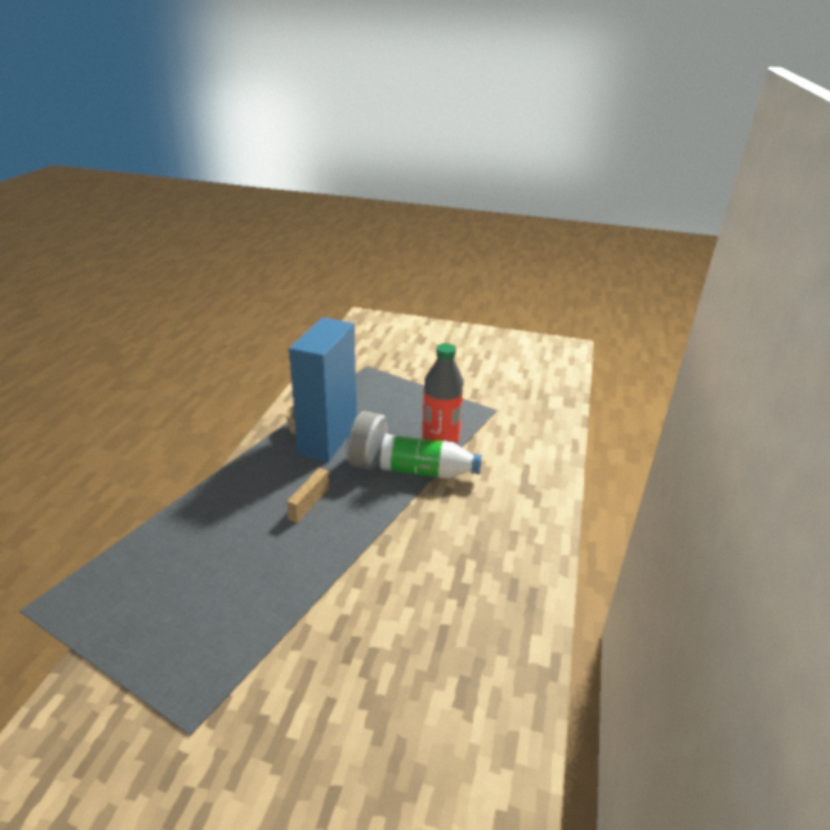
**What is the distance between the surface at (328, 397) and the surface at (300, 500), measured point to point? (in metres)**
0.158 m

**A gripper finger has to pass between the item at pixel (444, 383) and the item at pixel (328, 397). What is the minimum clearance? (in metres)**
0.117 m

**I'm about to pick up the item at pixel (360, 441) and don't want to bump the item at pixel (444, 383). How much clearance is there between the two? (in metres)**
0.055 m

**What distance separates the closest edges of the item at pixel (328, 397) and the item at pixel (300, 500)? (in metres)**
0.055 m

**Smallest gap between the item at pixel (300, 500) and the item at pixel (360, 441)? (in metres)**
0.038 m

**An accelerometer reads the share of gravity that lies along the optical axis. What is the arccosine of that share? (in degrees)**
56 degrees

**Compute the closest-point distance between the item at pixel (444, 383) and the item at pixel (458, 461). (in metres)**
0.012 m

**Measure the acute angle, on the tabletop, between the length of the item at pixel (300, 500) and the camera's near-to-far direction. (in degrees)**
24 degrees

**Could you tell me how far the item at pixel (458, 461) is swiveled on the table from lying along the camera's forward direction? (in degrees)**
81 degrees

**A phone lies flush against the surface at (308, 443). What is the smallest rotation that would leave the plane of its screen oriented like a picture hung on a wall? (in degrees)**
0 degrees

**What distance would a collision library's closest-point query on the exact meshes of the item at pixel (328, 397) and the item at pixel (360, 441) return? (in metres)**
0.038 m

